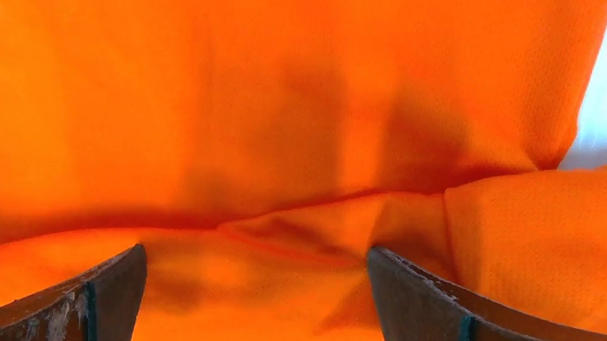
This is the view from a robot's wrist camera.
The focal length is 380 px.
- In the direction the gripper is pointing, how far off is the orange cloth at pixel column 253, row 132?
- 32 mm
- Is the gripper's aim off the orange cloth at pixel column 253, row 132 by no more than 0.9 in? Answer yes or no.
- no
